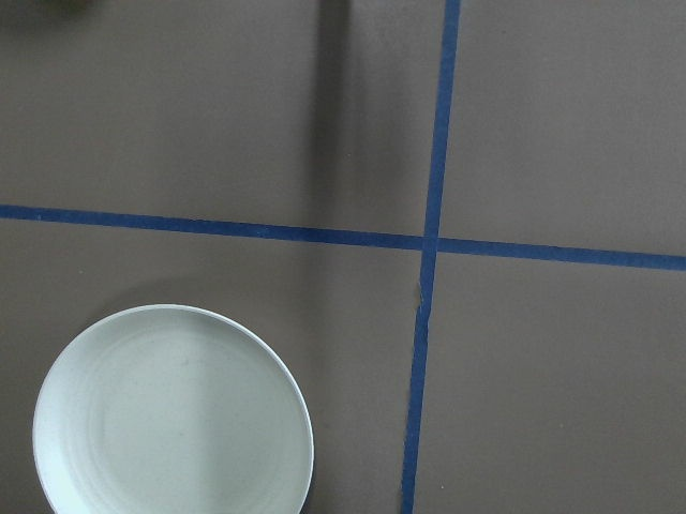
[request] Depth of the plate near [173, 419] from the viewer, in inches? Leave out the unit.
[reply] 14.6
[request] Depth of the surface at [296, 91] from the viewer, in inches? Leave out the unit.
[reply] 13.7
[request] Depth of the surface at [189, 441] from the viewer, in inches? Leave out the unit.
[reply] 14.6
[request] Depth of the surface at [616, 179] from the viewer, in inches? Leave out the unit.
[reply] 13.3
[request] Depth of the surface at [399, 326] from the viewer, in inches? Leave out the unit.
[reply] 14.0
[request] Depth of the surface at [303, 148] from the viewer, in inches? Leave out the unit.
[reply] 13.8
